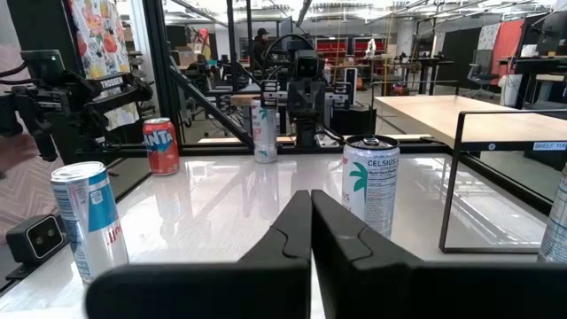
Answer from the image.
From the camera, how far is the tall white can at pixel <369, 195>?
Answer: 286 millimetres.
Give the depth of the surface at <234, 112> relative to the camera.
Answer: 2161 millimetres.
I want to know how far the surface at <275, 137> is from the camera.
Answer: 688 millimetres.
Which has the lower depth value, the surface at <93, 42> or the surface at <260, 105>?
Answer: The surface at <260, 105>.
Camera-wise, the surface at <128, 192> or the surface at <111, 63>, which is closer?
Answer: The surface at <128, 192>.
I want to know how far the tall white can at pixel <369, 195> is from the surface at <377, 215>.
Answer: 24 millimetres.
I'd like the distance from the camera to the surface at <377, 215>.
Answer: 292 millimetres.
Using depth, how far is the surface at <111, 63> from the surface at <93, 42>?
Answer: 269 millimetres.
